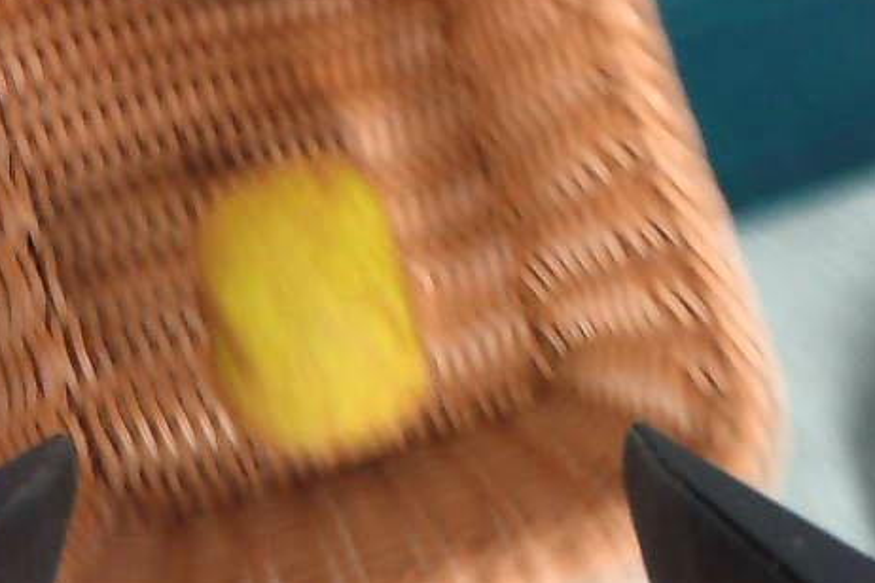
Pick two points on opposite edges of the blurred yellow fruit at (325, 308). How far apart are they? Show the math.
Physical span: about 4.7 cm
Edge pixels: (210, 336), (409, 288)
Span in the image = sqrt((409 - 210)^2 + (336 - 288)^2) = 205 px
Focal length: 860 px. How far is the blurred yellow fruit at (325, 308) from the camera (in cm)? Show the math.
Distance from the camera = focal length * physical span / span in the image = 860 * 4.7 / 205 = 19.7 cm
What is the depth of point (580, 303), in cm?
23.1
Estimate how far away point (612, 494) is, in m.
0.196
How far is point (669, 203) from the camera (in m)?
0.201
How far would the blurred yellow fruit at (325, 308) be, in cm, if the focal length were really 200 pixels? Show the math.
Distance from the camera = focal length * physical span / span in the image = 200 * 4.7 / 205 = 4.6 cm
